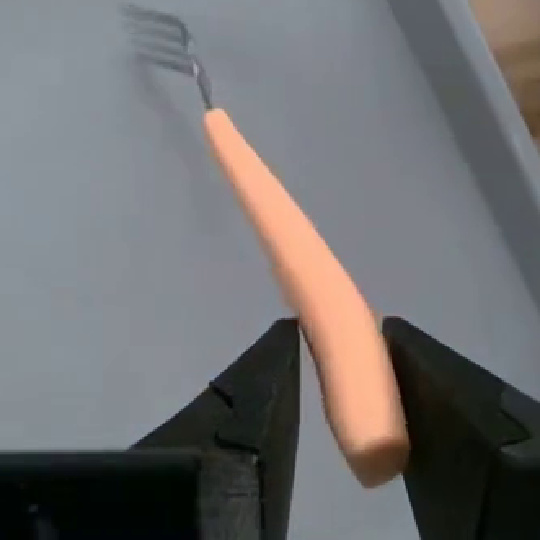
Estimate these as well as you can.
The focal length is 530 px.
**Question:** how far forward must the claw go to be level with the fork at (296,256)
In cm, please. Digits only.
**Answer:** 0.6

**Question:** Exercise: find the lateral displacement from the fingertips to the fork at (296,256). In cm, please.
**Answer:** left 1.0

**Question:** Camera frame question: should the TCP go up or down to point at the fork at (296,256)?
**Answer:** up

